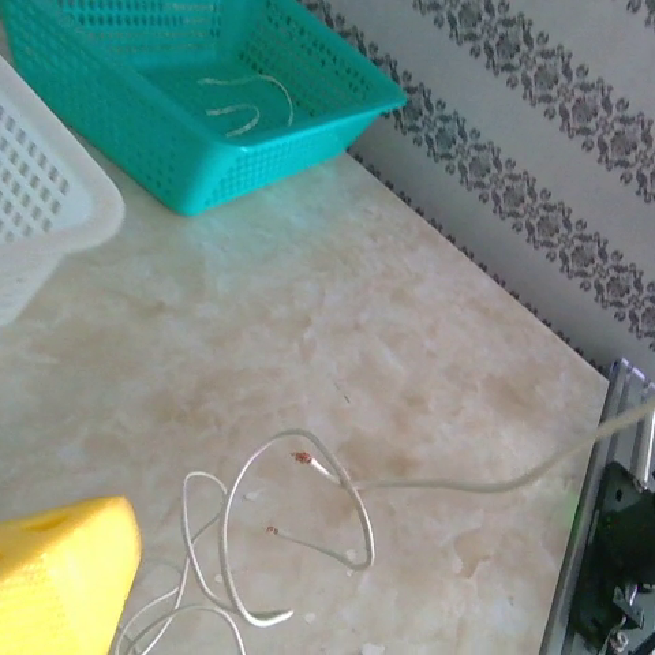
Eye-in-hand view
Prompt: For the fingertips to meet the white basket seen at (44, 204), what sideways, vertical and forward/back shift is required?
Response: left by 200 millimetres, up by 6 millimetres, forward by 227 millimetres

